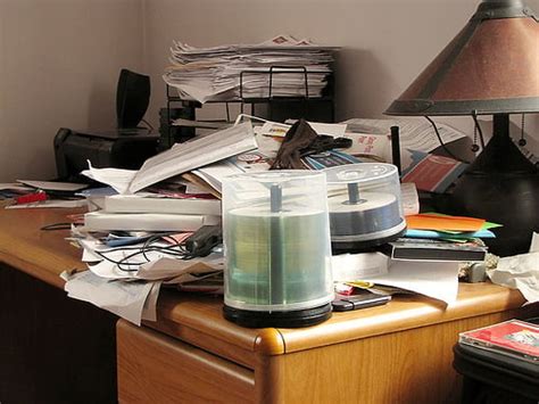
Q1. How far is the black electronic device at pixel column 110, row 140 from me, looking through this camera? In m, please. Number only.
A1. 2.81

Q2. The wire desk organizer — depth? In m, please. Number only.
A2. 2.48

